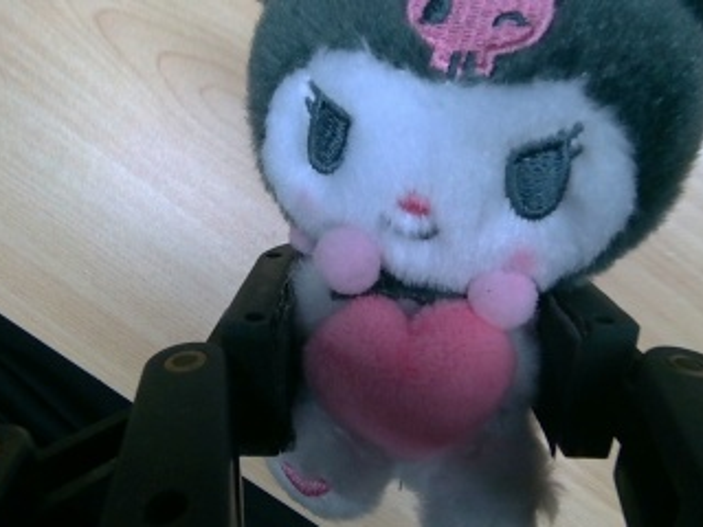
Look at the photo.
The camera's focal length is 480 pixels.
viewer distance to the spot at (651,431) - 6.1 cm.
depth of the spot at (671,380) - 6.3 cm.
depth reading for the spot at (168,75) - 19.8 cm.
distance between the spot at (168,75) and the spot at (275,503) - 20.1 cm.
